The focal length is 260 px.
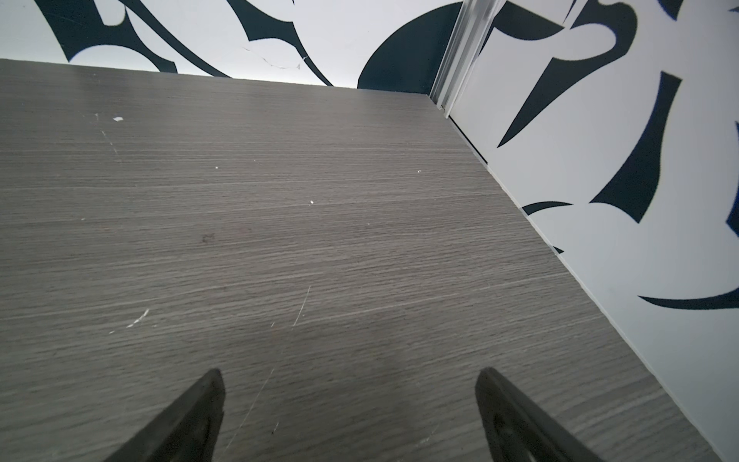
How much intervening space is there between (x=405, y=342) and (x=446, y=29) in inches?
17.82

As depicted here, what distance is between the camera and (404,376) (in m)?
0.15

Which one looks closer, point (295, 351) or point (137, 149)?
point (295, 351)

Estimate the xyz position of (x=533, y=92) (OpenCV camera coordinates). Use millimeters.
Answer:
(226, -165, 322)

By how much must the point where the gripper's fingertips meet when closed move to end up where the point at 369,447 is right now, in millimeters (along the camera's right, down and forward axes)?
(10, 51, 38)

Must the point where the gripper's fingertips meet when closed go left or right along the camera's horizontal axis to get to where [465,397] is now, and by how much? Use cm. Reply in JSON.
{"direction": "right", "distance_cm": 6.9}

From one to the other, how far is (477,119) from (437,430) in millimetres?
417

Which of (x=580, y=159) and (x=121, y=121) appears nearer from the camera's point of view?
(x=121, y=121)

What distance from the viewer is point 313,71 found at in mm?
403

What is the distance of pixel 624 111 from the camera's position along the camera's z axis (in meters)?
0.24

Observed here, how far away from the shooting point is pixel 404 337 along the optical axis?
170mm

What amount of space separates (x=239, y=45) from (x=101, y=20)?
0.15 m

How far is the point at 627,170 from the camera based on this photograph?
0.24m

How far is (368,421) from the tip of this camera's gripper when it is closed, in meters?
0.06

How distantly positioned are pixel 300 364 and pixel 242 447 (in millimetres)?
43

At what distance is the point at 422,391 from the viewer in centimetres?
15.2

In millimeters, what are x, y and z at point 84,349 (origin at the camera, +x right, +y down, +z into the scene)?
(-142, 57, 137)

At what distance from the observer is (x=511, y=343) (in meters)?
0.18

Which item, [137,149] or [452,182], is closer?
[137,149]

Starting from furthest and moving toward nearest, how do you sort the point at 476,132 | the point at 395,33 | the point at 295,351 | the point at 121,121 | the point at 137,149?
1. the point at 476,132
2. the point at 395,33
3. the point at 121,121
4. the point at 137,149
5. the point at 295,351

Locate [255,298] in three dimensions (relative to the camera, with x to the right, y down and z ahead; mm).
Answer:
(-63, 40, 169)

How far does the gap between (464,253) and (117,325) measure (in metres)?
0.25

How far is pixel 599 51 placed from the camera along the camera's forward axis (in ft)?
0.84

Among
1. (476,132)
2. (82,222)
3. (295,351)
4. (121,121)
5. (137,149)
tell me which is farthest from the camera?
(476,132)

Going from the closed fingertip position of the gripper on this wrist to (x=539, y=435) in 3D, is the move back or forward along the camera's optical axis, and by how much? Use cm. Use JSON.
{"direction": "back", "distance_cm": 3.0}

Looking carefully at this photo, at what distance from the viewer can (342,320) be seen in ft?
0.56

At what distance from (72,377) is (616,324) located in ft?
1.40
